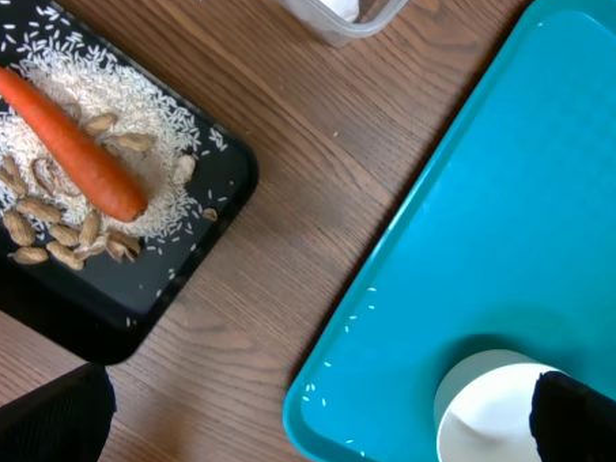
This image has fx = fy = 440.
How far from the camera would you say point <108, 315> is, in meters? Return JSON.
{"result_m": 0.337}
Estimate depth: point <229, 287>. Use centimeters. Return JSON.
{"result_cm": 34.0}
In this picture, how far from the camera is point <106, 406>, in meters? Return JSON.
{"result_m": 0.095}
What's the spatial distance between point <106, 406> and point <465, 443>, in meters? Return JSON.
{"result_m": 0.351}
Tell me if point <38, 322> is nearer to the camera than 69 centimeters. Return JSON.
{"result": true}
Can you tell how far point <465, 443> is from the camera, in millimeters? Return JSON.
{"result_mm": 364}
